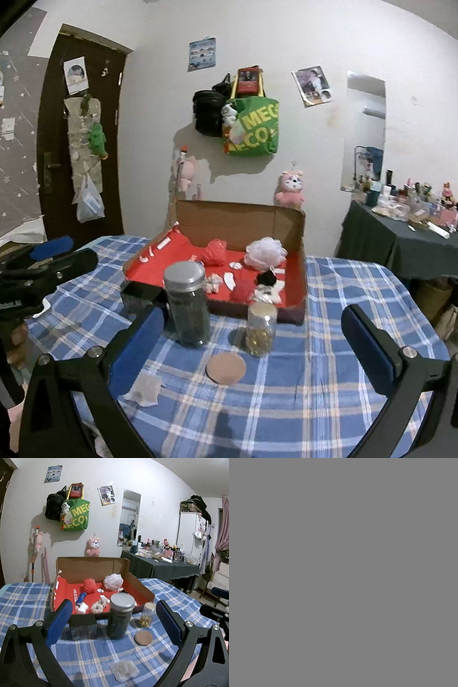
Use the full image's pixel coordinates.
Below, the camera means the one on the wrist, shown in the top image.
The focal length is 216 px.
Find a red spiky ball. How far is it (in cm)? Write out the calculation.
Pixel: (216, 252)
Edge pixels: (214, 239), (214, 266)
Size in the image = 266 - 239 = 27 px
Real size ~ 6.5 cm
Depth = focal length * real size / size in the image = 216 * 6.5 / 27 = 52.0 cm
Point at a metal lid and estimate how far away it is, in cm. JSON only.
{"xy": [184, 274], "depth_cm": 26.6}
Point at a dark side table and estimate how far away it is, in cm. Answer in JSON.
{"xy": [427, 243], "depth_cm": 71.7}
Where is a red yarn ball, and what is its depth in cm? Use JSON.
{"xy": [243, 291], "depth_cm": 38.8}
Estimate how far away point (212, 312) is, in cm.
36.8
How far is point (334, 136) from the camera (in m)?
1.20
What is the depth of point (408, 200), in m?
1.02
